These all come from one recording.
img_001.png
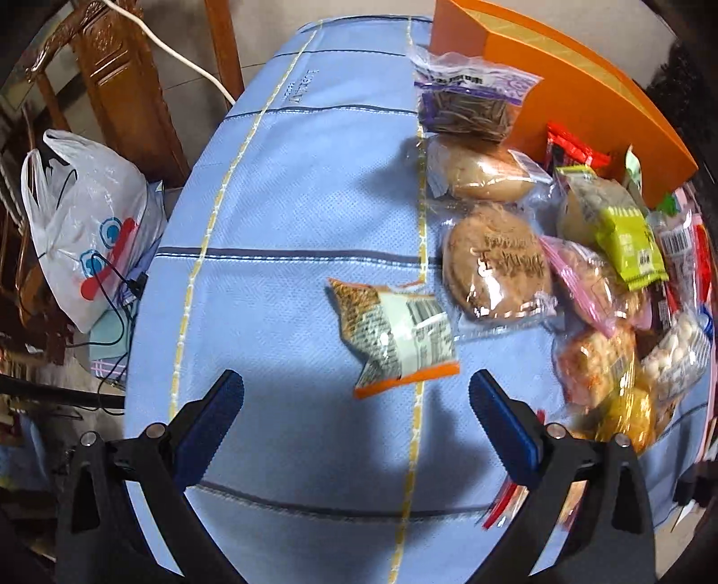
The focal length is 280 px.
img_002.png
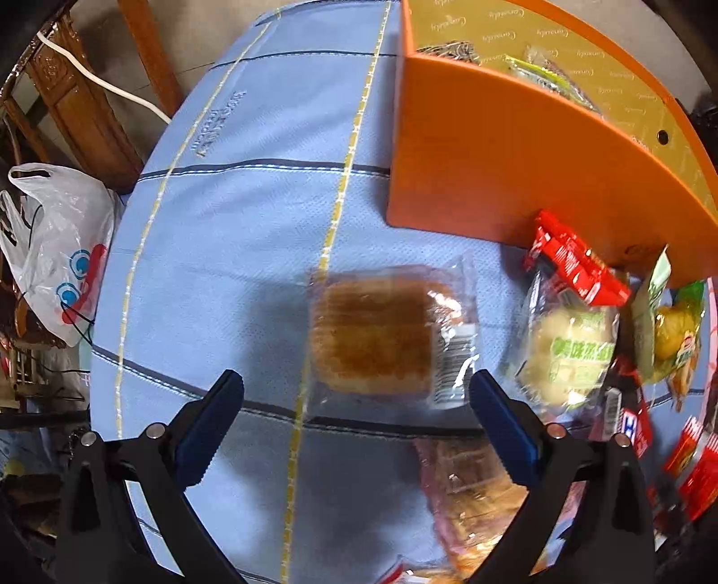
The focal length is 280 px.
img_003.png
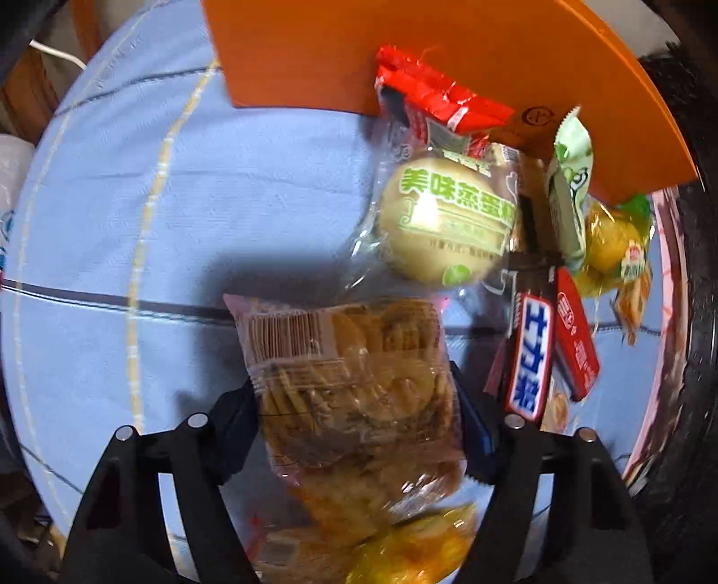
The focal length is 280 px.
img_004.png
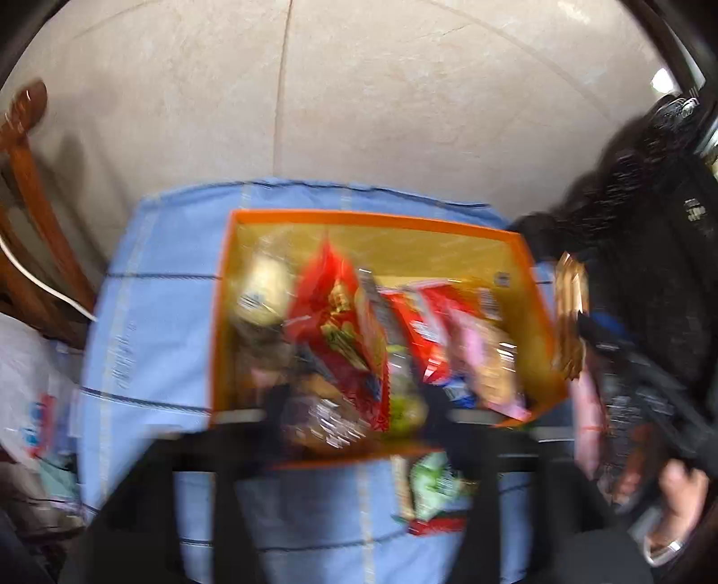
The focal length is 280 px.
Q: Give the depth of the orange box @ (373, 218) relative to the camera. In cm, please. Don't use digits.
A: Twenty-seven centimetres.
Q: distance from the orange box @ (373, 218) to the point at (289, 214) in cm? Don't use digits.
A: Eight centimetres.
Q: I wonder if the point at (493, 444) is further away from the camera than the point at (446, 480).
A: No.
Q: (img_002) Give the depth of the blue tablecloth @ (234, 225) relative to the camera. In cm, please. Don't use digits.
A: Seventeen centimetres.
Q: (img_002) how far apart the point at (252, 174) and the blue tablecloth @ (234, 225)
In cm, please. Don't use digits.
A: Four centimetres.
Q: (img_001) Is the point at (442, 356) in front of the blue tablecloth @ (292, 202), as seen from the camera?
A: Yes.
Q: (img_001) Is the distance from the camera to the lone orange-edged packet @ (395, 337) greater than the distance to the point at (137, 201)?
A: No.
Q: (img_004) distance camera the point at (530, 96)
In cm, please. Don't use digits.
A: Twenty-four centimetres.
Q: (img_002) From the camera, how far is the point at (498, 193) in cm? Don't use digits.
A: Eleven centimetres.
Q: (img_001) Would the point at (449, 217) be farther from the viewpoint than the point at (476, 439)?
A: Yes.
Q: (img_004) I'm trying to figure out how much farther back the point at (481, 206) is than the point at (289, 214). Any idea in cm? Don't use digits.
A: Eighteen centimetres.
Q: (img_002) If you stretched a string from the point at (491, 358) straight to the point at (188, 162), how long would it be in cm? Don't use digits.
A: Twenty-seven centimetres.
